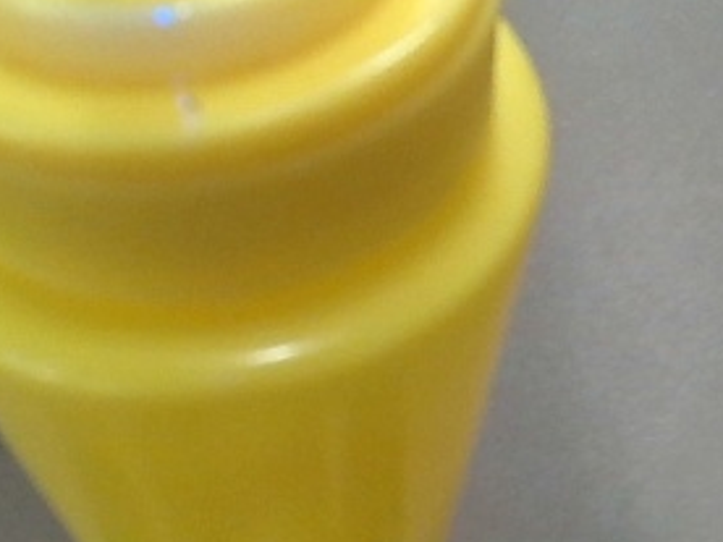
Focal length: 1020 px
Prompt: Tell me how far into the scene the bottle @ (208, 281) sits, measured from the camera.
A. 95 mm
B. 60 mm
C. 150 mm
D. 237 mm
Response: B.

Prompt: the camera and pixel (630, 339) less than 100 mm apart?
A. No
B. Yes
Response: A.

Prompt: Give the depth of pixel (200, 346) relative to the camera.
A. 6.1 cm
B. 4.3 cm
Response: A.

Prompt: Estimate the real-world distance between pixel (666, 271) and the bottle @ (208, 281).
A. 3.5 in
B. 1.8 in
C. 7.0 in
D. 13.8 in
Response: C.

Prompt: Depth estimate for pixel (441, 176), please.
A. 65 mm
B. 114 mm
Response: A.

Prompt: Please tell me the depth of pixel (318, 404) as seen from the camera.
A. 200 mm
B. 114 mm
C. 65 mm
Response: C.

